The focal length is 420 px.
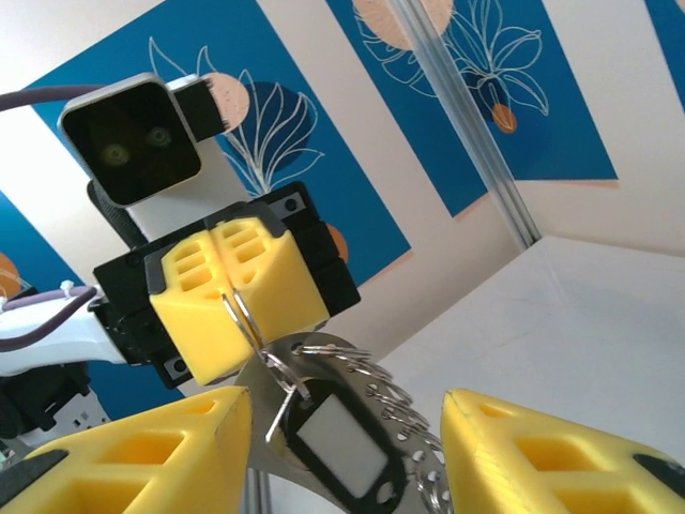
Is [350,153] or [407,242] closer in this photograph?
[350,153]

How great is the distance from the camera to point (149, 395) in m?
0.795

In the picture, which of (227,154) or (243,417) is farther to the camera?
(227,154)

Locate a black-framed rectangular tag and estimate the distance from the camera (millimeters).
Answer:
(337, 448), 108 millimeters

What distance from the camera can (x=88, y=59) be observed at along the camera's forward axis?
68.2cm

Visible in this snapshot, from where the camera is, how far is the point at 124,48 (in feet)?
2.272

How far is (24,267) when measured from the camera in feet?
2.329

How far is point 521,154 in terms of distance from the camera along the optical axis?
0.787 m

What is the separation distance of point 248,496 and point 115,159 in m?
0.697

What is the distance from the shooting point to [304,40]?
0.757 m

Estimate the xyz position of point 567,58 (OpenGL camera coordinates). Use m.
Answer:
(0.310, 0.271, -0.567)

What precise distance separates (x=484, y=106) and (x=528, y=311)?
0.390m

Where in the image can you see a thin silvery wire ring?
(240, 317)

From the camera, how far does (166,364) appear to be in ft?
0.637

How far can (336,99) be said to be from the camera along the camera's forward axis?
78.8 centimetres

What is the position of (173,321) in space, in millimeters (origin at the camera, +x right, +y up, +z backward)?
(-51, -20, -129)

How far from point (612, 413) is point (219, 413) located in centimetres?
52.1

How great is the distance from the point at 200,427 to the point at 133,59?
792 mm
